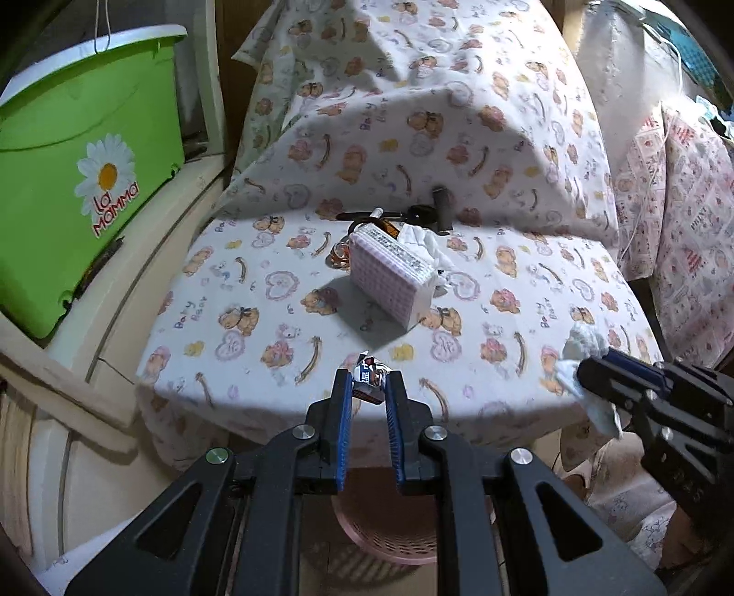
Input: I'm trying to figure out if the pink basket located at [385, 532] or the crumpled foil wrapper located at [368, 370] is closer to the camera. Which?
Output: crumpled foil wrapper
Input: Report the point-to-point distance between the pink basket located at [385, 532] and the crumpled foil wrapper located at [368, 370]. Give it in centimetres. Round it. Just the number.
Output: 44
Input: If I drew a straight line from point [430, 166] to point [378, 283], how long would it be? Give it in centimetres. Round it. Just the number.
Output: 16
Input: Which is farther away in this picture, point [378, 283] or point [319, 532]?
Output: point [319, 532]
